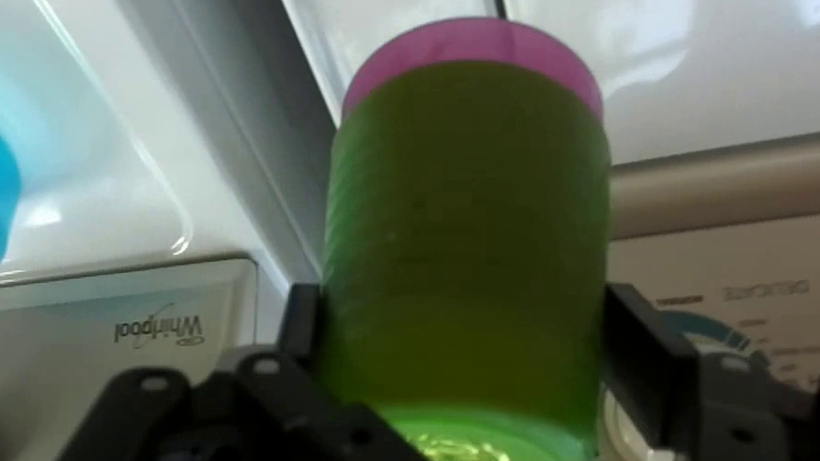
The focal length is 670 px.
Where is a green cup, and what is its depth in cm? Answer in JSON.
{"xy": [468, 189], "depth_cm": 14.8}
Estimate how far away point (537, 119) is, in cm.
15.7
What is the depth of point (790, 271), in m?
0.306
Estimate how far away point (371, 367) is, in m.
0.136
